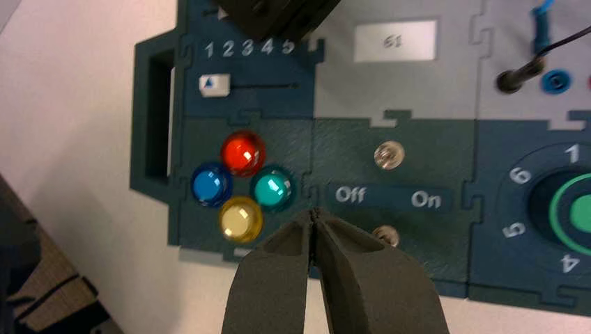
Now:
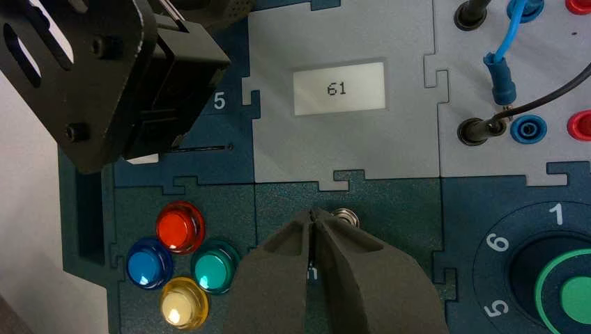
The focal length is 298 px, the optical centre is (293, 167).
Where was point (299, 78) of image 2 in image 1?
[361, 31]
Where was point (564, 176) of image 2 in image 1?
[582, 122]
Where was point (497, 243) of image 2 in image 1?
[519, 176]
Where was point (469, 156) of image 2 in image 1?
[503, 102]
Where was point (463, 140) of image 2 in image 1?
[499, 88]
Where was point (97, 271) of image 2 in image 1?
[162, 189]
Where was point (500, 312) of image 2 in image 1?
[516, 233]
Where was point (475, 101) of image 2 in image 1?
[513, 56]
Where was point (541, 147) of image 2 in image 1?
[565, 98]
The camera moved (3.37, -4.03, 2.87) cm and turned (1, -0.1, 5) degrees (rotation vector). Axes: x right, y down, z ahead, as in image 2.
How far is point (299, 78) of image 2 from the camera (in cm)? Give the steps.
Match in image 1: (361, 31)
Lens distortion: small
With the camera's turn undone = (361, 31) rotated by (-1, 0.1, -5) degrees = (349, 32)
Disparity in x = 349 - 299 = 50 px
Pixels from centre = 349 - 293 = 56 px
Depth = (focal length * move right - pixels from centre * move ahead) / disparity = (298 * 3.37 - 56 * 2.87) / 50 = (1004.26 - 160.72) / 50 = 843.54 / 50 = 16.9 cm
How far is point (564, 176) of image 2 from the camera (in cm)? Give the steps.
Match in image 1: (582, 122)
Lens distortion: small
With the camera's turn undone = (582, 122) rotated by (-1, 0.1, -5) degrees = (577, 102)
Disparity in y = 102 - 176 = -74 px
Pixels from centre = 102 - 167 = -65 px
Depth = (focal length * move down - pixels from centre * move ahead) / disparity = (298 * (-4.03) - (-65) * 2.87) / (-74) = (-1200.94 - (-186.55)) / (-74) = -1014.39 / (-74) = 13.7 cm
